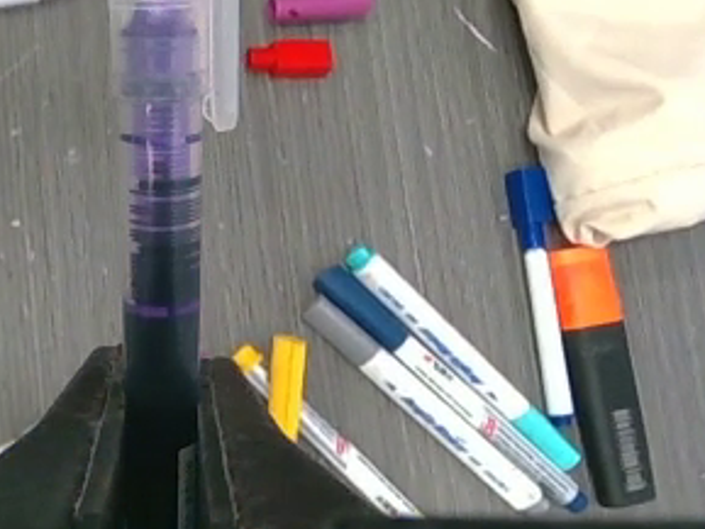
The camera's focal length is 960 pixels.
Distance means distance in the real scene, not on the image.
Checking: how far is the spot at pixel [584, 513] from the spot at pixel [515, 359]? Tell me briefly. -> About 2.6 inches apart.
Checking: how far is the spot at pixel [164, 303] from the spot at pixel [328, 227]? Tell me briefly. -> About 10.8 inches apart.
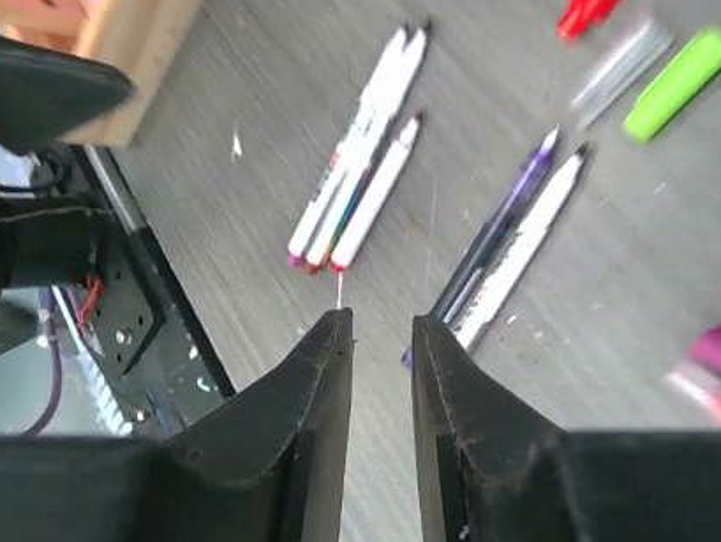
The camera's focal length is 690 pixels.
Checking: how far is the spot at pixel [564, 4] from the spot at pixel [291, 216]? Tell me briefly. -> About 6.9 inches apart.
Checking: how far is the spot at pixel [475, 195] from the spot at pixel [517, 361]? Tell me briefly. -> About 2.8 inches apart.
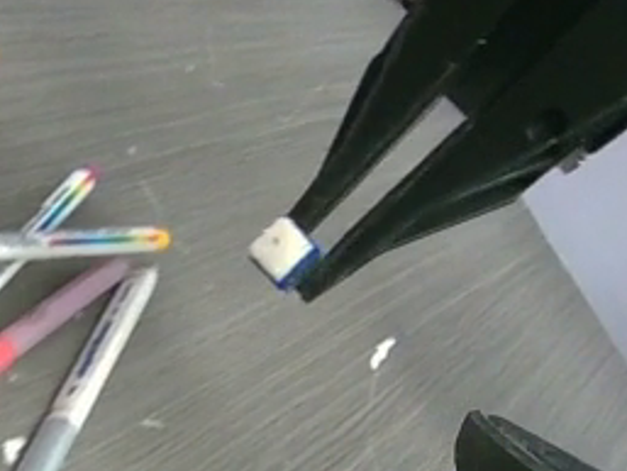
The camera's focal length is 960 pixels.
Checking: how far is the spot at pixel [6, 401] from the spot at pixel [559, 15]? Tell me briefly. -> About 8.3 inches apart.
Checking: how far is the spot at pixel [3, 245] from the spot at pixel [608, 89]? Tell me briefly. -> About 8.0 inches apart.
